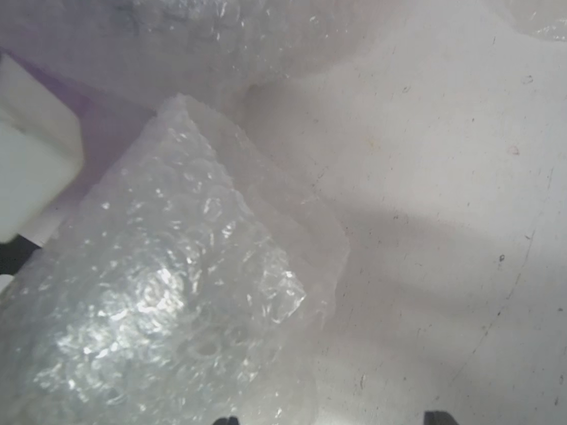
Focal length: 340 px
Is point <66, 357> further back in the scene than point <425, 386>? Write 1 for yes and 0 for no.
0
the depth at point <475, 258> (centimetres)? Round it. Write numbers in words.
Fourteen centimetres
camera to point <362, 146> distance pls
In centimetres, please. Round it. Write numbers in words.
Seventeen centimetres
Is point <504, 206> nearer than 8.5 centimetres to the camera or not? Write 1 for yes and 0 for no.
0
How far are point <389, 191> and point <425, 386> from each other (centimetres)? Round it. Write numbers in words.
Eight centimetres
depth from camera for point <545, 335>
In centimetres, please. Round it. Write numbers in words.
Thirteen centimetres
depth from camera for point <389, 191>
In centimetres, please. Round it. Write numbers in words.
Sixteen centimetres
